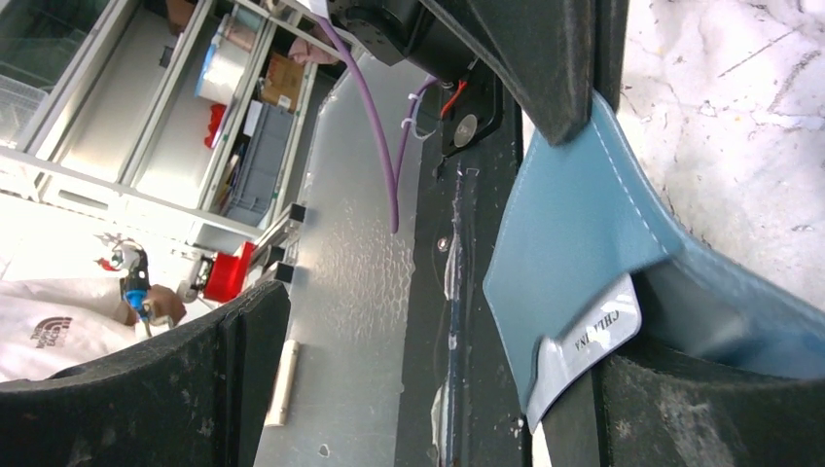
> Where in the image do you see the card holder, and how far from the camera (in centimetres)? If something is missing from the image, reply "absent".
<584, 214>, 10 cm
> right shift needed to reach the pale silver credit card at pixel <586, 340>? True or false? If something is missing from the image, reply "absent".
True.
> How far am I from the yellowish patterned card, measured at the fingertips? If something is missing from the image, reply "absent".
absent
